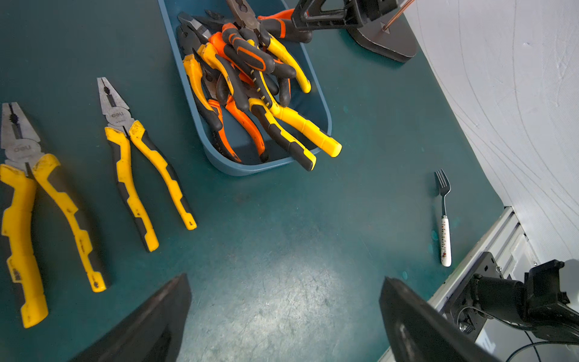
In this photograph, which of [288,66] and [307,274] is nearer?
[288,66]

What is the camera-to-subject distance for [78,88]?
8.40 inches

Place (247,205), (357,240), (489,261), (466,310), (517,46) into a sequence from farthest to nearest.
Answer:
(517,46), (489,261), (466,310), (357,240), (247,205)

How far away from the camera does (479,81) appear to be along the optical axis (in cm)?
51.8

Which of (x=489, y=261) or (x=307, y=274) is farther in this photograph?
(x=489, y=261)

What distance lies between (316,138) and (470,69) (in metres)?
0.575

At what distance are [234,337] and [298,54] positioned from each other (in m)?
0.324

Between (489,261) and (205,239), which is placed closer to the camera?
(205,239)

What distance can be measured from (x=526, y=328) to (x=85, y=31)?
719 millimetres

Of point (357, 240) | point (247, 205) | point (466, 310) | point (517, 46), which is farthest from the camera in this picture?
point (517, 46)

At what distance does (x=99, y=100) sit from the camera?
0.219m

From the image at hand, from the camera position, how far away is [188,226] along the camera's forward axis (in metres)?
0.211

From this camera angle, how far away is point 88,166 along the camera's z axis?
20.1 cm

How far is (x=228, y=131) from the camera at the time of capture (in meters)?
0.266

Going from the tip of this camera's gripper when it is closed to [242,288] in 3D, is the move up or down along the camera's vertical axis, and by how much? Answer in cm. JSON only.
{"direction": "down", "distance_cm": 6.9}

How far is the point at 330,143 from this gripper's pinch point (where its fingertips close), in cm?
15.7

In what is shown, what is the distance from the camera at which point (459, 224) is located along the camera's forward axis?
16.76 inches

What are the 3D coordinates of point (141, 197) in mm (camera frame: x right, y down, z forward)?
(-151, 22, 212)

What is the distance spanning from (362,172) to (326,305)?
0.202m

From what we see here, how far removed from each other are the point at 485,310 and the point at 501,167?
37.4cm

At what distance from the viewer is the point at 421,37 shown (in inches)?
22.86

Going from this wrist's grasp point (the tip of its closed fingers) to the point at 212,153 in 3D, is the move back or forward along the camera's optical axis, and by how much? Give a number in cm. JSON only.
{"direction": "forward", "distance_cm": 9.3}

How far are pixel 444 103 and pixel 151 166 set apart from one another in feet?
2.212

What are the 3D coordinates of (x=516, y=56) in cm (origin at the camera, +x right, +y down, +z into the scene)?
(52.3, -25.0, 45.9)

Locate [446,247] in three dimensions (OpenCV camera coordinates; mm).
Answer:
(289, 123, 367)

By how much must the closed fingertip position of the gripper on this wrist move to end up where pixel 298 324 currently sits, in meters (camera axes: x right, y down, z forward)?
(0.014, 0.118, 0.149)

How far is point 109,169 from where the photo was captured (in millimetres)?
207
